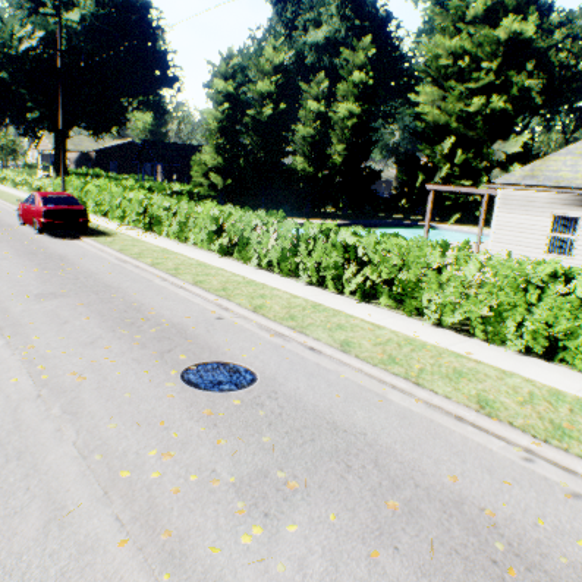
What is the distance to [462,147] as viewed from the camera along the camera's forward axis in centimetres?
4511

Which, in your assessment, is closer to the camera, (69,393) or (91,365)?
(69,393)

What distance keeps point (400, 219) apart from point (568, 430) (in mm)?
42441

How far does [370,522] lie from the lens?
4.26 m

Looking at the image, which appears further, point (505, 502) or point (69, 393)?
point (69, 393)

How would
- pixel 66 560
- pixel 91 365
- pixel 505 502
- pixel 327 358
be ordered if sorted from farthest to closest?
pixel 327 358 > pixel 91 365 > pixel 505 502 > pixel 66 560

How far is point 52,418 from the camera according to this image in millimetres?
5506

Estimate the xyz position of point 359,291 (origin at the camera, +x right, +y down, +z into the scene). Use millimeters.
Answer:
(1706, -14, 11657)

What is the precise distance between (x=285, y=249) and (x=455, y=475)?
9.46 meters

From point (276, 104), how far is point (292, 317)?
107 feet

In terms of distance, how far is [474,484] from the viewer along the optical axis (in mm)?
4964

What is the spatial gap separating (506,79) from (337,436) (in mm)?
44442

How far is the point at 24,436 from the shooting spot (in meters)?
5.11

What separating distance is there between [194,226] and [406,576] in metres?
16.4

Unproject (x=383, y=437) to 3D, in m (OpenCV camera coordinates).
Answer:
(1.12, 1.77, 5.73)

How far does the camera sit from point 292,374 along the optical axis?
735cm

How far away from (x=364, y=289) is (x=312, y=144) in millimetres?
32715

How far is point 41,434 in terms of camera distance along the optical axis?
517 centimetres

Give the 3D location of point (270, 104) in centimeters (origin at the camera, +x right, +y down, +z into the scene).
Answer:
(-166, -1500, 3741)

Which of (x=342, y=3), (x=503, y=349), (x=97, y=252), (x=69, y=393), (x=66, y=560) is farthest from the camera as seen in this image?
(x=342, y=3)

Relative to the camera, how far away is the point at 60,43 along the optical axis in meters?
26.1

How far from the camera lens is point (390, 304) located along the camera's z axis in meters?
11.3

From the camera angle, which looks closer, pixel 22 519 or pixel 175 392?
pixel 22 519
